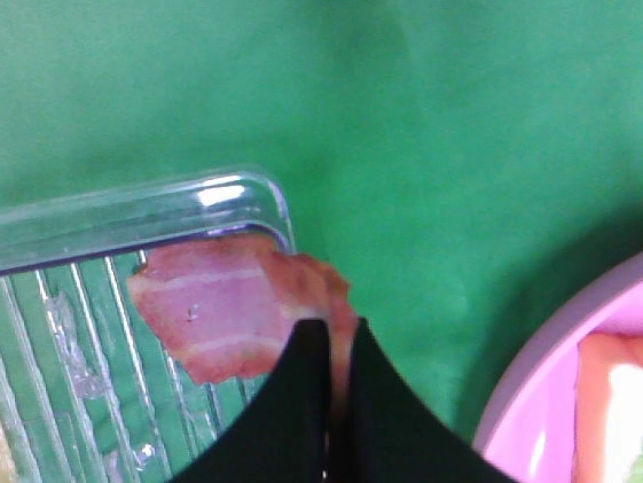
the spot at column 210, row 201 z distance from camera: 13.6 cm.
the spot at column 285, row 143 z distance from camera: 17.8 cm.
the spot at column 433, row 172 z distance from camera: 18.3 cm.
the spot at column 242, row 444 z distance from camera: 7.5 cm.
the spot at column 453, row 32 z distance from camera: 17.1 cm.
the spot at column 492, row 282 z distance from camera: 19.4 cm.
